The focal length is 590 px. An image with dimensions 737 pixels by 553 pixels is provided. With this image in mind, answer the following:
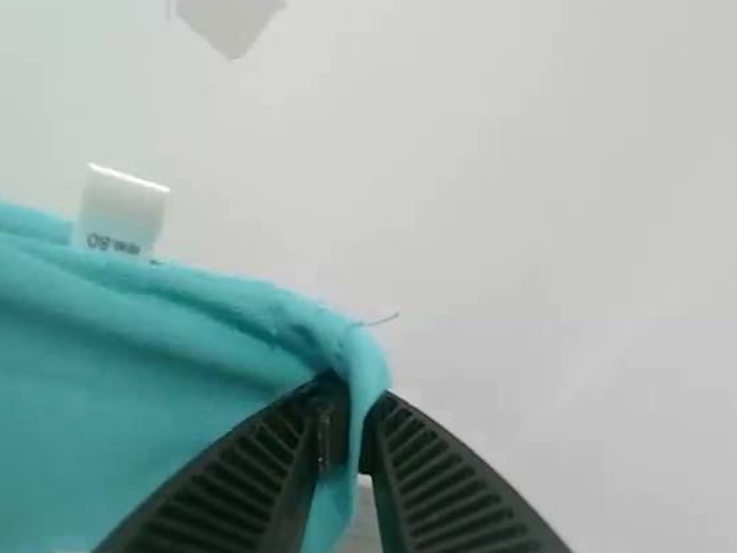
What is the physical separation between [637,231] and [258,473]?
50.1cm

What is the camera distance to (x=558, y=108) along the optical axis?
0.497 meters

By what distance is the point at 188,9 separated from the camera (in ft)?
1.479

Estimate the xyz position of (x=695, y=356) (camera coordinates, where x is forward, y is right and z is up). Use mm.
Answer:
(519, 292, -72)

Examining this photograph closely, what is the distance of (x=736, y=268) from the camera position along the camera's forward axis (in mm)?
499

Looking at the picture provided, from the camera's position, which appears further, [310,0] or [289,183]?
[289,183]

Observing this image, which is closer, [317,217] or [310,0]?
[310,0]

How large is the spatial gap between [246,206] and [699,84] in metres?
0.389

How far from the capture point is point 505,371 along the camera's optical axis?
58.2 cm

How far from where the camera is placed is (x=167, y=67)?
465 mm

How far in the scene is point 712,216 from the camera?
20.09 inches

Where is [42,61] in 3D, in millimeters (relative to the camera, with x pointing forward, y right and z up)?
(449, -240, 159)

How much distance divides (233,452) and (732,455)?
0.497 meters

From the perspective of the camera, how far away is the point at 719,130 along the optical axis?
1.591ft

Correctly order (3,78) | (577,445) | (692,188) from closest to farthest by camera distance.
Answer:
(3,78), (692,188), (577,445)

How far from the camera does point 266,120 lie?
492mm

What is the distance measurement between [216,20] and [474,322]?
339mm

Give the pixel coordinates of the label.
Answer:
(124,210)
